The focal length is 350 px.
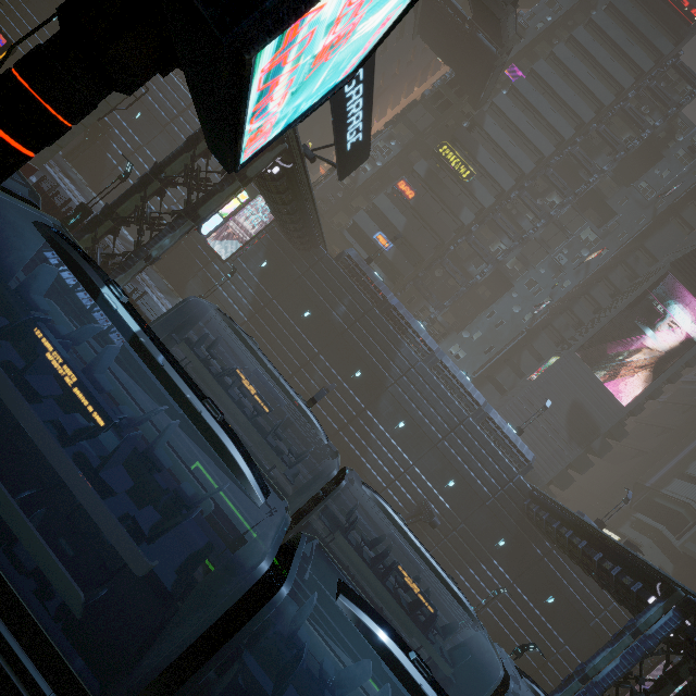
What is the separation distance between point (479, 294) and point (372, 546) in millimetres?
39975

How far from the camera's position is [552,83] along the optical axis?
130 feet

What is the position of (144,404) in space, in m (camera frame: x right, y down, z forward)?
(-6.78, 1.86, 11.58)

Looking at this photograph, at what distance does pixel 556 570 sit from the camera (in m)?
27.7

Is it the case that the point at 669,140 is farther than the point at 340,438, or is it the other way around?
the point at 669,140

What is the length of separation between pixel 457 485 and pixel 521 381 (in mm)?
19712

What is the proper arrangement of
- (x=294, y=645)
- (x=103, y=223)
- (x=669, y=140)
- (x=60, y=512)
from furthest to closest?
1. (x=669, y=140)
2. (x=103, y=223)
3. (x=60, y=512)
4. (x=294, y=645)

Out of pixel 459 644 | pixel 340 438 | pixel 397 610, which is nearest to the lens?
pixel 397 610

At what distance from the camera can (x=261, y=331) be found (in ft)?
96.1

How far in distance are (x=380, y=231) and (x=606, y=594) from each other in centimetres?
3834

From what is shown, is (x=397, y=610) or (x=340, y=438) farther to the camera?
(x=340, y=438)

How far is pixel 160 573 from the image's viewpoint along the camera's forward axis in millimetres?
5340

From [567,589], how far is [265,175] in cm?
3638

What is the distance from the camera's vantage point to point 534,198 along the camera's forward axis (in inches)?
1655

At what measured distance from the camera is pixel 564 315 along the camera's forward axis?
43.1 metres

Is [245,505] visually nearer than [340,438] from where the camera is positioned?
Yes

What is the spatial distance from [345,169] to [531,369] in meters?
35.7

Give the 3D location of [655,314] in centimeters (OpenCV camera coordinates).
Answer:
(4905, -530, 5556)

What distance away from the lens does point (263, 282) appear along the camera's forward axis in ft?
97.6

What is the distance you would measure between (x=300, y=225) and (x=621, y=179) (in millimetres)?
45698

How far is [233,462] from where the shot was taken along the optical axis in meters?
5.80

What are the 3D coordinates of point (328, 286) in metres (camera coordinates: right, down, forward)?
(-1.61, -5.19, 29.38)

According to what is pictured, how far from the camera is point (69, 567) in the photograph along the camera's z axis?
6.21 metres
